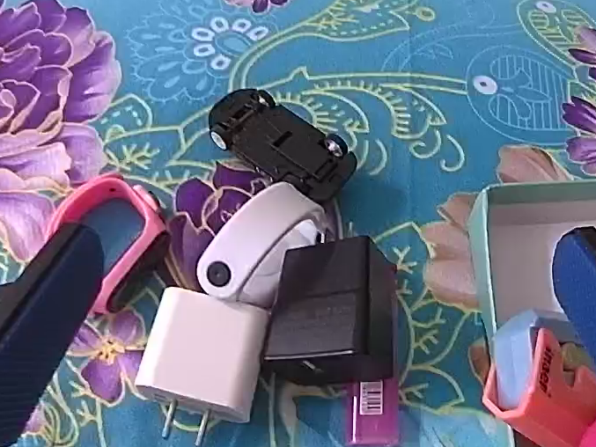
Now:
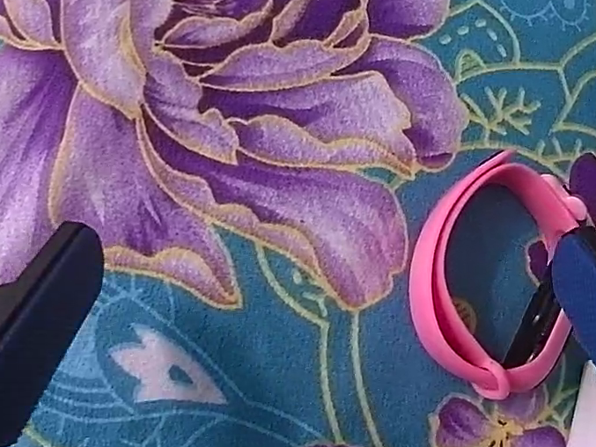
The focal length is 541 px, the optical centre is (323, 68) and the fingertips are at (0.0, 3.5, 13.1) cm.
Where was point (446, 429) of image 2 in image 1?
[71, 340]
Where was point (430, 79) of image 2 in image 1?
[89, 143]
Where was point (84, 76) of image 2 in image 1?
out of view
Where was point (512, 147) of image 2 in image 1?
[132, 176]
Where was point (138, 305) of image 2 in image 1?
out of view
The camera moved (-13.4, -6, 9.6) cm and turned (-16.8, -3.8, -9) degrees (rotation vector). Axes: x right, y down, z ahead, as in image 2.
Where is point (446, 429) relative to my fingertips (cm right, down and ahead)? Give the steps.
In image 1: (71, 340)
Lens distortion: too large to triangulate
Estimated depth ≈ 11.4 cm
Right of the camera ≈ 3.2 cm
Down from the camera ≈ 9.3 cm
From the fingertips = (right, down, depth) - fingertips = (3.2, 9.3, 11.4) - (0.0, 3.5, 13.1) = (3.2, 5.8, -1.7) cm
Between the fingers? no
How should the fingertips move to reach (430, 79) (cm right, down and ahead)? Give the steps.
In image 1: (89, 143)
Lens distortion: too large to triangulate
Estimated depth ≈ 16.5 cm
Right of the camera = (x - centre x) · depth / focal length = (430 - 323) · 16.5 / 541 = 3.3 cm
Down from the camera = (y - centre y) · depth / focal length = (79 - 68) · 16.5 / 541 = 0.3 cm
From the fingertips = (right, down, depth) - fingertips = (3.3, 0.3, 16.5) - (0.0, 3.5, 13.1) = (3.3, -3.2, 3.4) cm
Between the fingers? no
